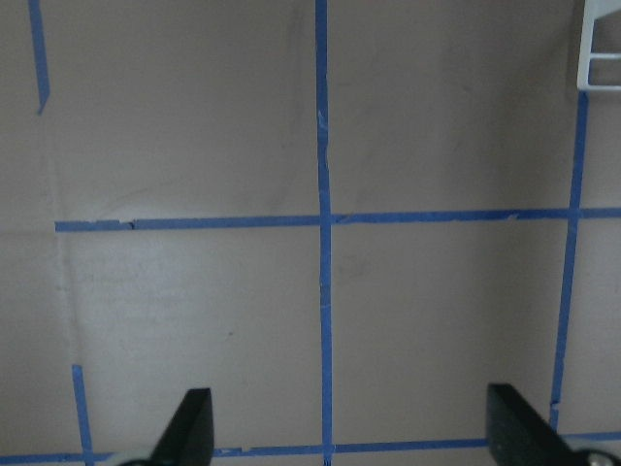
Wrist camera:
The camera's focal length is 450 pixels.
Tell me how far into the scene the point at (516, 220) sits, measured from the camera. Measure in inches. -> About 16.9 inches
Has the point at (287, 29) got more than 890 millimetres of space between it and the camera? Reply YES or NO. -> NO
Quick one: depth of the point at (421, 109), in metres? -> About 0.406 metres
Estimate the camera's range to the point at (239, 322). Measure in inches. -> About 17.3 inches
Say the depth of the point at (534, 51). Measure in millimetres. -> About 399 millimetres
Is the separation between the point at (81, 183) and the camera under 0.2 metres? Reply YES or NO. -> NO
